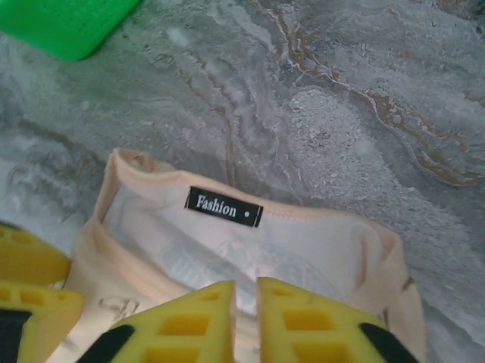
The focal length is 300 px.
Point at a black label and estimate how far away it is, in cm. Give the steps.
Position in the image: (211, 203)
Opposite edges: (188, 196), (260, 217)
Apparent size = √((260 - 188)² + (217 - 196)²) = 75 px
Physical size ≈ 4.9 cm
Distance from the camera = focal length · physical size / apparent size = 300 · 4.9 / 75 = 19.6 cm
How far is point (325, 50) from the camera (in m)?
0.23
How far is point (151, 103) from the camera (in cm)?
26.6
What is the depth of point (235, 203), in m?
0.18
